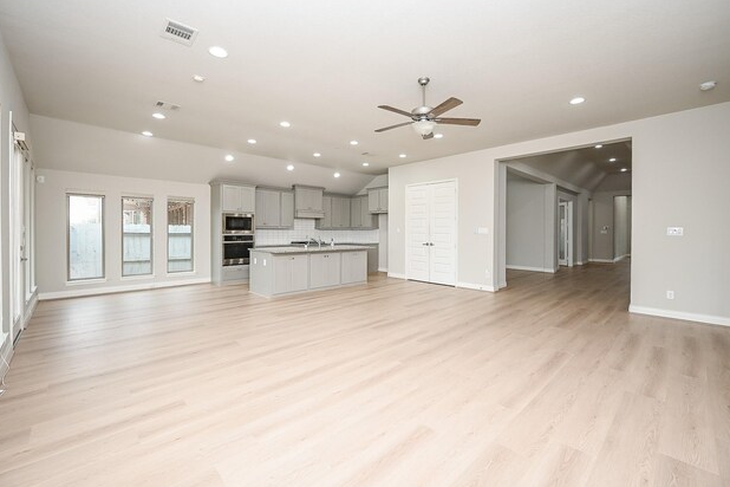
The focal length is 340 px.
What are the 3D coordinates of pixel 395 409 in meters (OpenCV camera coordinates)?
(0.21, 1.16, 2.40)

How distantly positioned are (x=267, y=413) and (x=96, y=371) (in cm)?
185

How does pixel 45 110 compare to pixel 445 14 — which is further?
pixel 45 110

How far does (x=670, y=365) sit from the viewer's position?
126 inches

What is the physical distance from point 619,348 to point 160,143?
305 inches

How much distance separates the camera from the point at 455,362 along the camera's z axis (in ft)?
10.7

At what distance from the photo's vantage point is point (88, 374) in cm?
295

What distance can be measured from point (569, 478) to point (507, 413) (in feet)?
2.02

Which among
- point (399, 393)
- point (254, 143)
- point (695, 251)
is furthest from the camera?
point (254, 143)

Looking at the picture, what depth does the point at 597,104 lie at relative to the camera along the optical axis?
4501 mm

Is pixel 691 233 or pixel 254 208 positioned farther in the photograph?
pixel 254 208

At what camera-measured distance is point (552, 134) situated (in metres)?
5.88

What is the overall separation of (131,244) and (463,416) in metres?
7.57

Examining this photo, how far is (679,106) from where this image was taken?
182 inches

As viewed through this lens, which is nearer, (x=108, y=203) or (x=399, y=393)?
(x=399, y=393)

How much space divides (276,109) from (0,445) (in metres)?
4.20

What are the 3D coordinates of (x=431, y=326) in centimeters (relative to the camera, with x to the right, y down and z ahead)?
(86, 108, 442)

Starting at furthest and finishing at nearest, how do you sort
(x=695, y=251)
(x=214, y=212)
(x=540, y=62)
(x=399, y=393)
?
1. (x=214, y=212)
2. (x=695, y=251)
3. (x=540, y=62)
4. (x=399, y=393)

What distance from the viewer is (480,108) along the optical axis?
15.2ft

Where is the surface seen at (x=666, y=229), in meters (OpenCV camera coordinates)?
(4.33, -0.20, 4.95)

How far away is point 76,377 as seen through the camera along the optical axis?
9.44ft

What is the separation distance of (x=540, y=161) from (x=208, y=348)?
314 inches

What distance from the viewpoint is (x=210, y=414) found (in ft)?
7.59
